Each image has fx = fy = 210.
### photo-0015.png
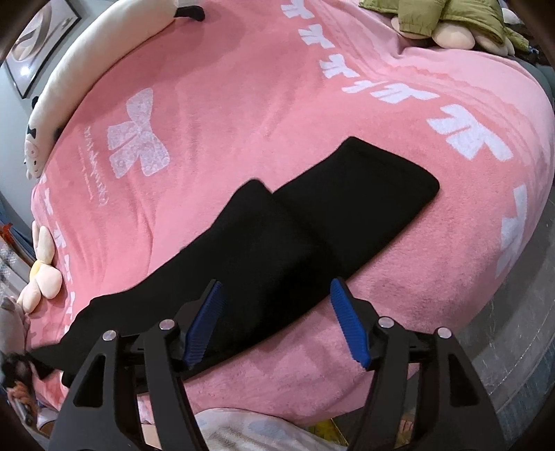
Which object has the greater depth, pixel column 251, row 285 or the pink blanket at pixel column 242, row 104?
It would be the pink blanket at pixel column 242, row 104.
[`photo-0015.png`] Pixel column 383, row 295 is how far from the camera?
Close to 140mm.
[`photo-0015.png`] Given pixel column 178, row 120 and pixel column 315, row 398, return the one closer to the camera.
pixel column 315, row 398
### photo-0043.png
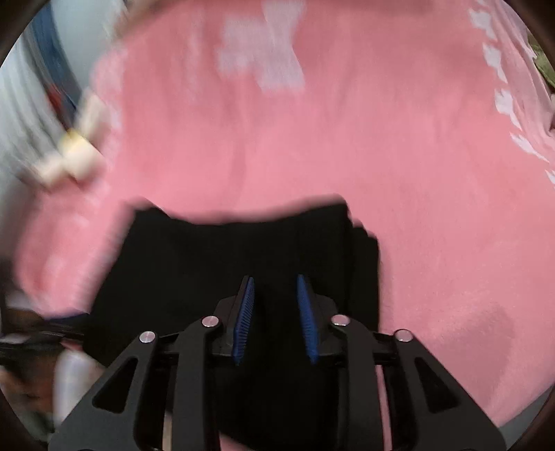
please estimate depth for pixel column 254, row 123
About 401mm from the camera.
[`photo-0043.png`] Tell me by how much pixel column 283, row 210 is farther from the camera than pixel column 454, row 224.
93mm, approximately.
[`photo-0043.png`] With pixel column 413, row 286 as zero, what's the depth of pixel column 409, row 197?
51mm farther.
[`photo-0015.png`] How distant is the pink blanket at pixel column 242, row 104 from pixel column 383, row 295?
Straight line: 505mm.
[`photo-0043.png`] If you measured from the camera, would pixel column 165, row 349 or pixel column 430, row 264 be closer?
Going with pixel column 165, row 349.
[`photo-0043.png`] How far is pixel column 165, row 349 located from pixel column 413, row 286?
roughly 163mm
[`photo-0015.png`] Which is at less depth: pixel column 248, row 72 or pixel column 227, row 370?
Pixel column 227, row 370, I think.
